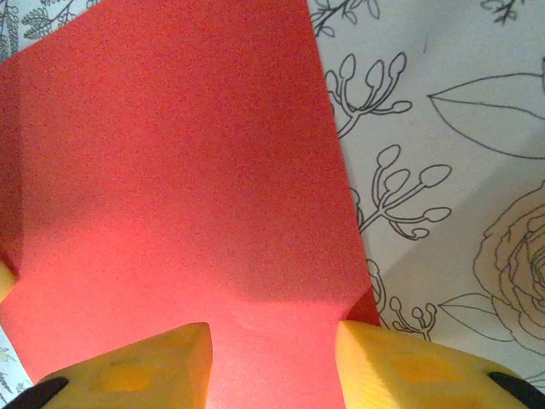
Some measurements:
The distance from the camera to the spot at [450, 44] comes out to 2.4 in.
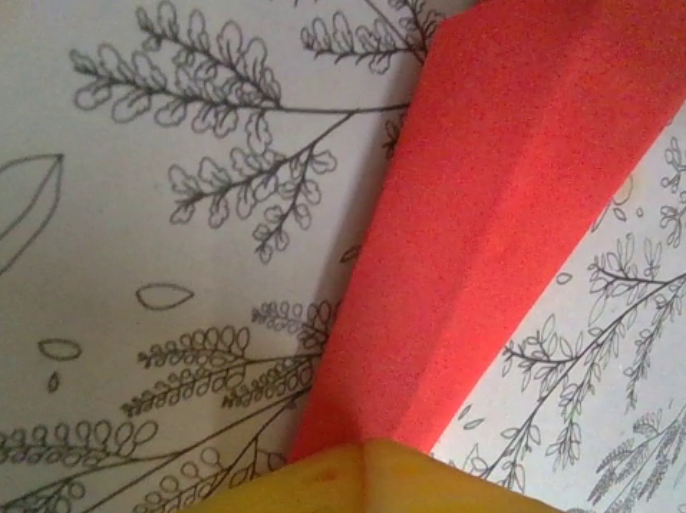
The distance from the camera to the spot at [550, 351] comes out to 4.9 in.
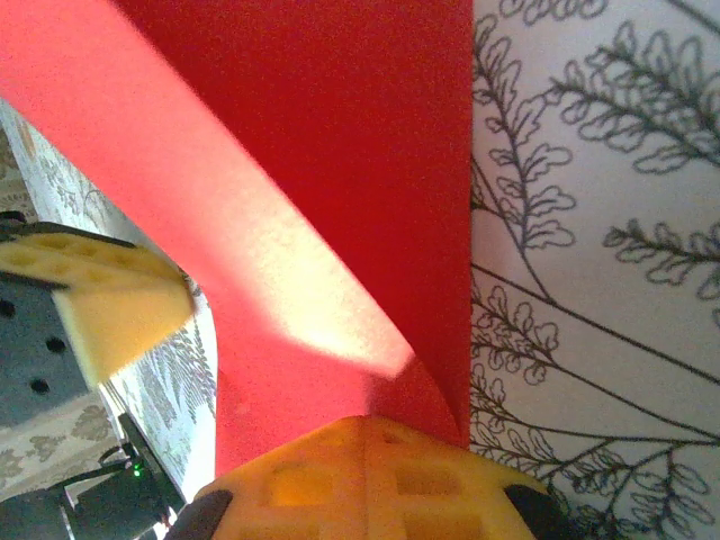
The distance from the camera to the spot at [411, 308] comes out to 2.8 in.
